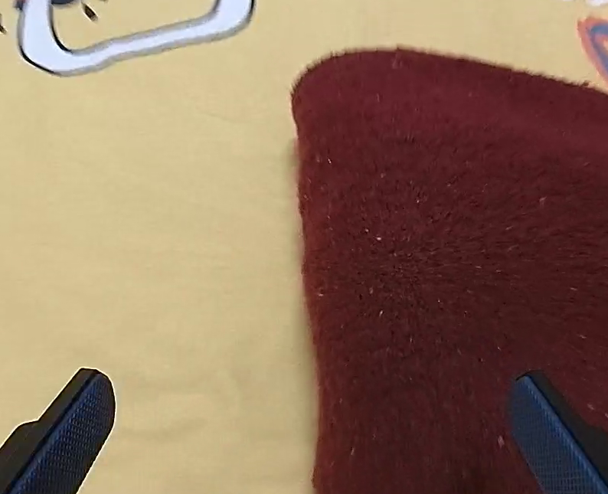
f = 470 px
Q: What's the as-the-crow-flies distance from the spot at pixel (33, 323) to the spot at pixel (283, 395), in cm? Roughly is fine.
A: Roughly 16 cm.
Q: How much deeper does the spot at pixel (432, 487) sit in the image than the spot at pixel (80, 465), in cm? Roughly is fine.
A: Roughly 6 cm.
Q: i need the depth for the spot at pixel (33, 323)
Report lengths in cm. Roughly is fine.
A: Roughly 25 cm.
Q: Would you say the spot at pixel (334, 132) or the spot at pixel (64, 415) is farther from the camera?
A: The spot at pixel (334, 132).
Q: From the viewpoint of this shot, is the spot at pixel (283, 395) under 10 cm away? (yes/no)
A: No.
